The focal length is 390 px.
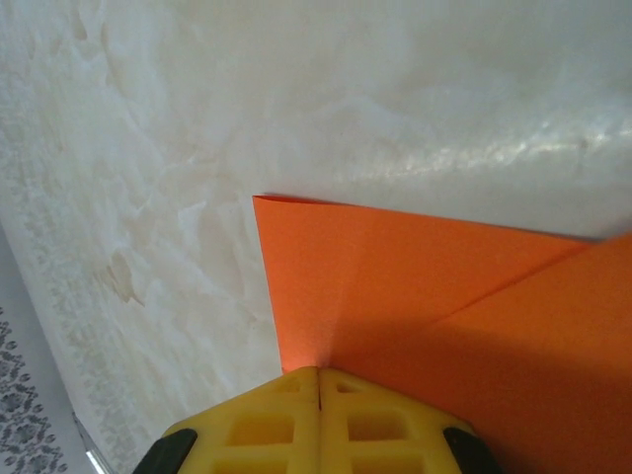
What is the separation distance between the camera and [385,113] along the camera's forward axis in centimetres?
6.0

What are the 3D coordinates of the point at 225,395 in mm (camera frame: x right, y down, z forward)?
(-33, 57, 142)

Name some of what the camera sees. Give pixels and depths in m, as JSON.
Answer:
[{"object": "paper plane", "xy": [444, 297], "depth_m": 0.063}]

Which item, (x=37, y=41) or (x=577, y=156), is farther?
(x=37, y=41)

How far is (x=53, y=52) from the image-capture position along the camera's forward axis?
162mm

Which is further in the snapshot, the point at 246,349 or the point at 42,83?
the point at 42,83

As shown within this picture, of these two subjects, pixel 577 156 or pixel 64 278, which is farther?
pixel 64 278

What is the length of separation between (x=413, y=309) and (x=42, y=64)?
205 mm

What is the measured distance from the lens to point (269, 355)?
0.360ft

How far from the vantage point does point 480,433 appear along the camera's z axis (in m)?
0.07

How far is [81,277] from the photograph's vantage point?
0.864 ft

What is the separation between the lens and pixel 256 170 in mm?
88

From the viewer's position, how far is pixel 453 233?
0.190ft

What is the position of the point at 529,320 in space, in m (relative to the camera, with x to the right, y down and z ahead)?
(0.030, 0.011, 0.054)

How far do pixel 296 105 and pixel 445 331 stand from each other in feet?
0.16

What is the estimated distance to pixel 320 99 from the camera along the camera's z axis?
0.07 metres

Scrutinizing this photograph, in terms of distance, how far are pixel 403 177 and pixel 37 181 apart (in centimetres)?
30.0

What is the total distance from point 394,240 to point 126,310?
18.2 centimetres
